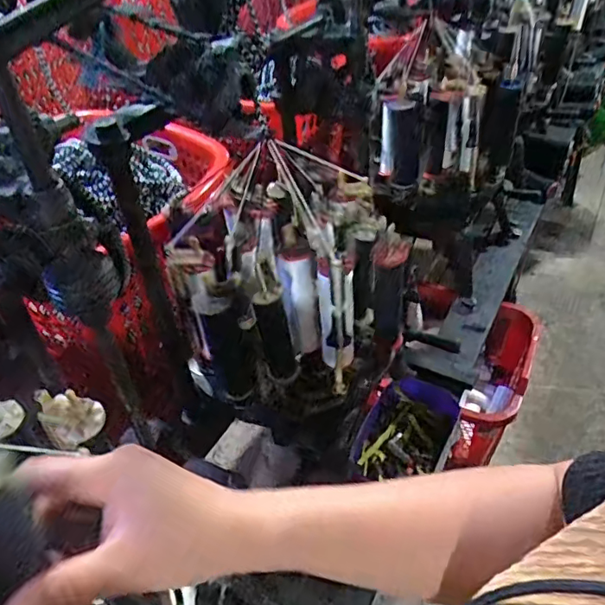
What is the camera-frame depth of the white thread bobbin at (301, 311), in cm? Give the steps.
Opposite edges: (294, 258), (301, 355)
Real size across the line of sight ≈ 12.3 cm
Size in pixels = √((301 − 294)² + (355 − 258)²) = 97 px
Focal length ≈ 540 px
Depth = focal length × real size / size in pixels = 540 × 12.3 / 97 = 68.5 cm
